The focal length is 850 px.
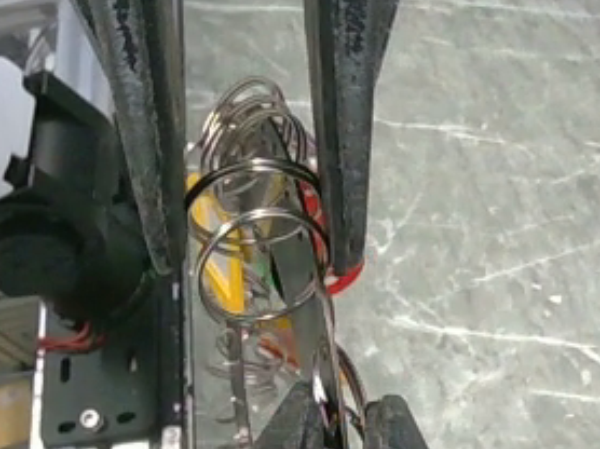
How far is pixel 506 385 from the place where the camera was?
0.44 m

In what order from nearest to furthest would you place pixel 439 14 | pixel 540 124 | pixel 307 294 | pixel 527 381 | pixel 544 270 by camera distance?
pixel 307 294 < pixel 527 381 < pixel 544 270 < pixel 540 124 < pixel 439 14

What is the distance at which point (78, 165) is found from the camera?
42.3 centimetres

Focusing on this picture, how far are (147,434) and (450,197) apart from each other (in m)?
0.22

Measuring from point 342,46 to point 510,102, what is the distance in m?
0.43

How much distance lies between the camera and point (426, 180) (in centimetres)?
52.0

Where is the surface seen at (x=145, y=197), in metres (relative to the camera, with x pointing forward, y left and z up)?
(0.137, 0.024, 0.004)

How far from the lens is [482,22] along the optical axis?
22.48 inches

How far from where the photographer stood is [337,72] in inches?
5.14

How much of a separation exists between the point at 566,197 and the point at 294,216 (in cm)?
35.9

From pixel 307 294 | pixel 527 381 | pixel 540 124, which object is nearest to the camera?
pixel 307 294

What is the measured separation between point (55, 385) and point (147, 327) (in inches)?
2.46

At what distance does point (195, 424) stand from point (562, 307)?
0.22m

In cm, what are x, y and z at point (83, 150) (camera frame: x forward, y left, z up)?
(42.9, 10.4, 3.5)

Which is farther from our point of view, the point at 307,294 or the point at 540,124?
the point at 540,124

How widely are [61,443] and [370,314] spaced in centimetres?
18.8

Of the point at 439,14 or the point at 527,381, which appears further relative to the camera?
the point at 439,14

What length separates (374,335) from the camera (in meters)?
0.48

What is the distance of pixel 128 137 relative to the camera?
0.439 feet

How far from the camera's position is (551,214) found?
0.49m

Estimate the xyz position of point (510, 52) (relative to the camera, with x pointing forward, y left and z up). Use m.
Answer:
(0.553, -0.137, 0.111)

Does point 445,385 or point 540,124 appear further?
point 540,124

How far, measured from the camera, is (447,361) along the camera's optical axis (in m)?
0.46
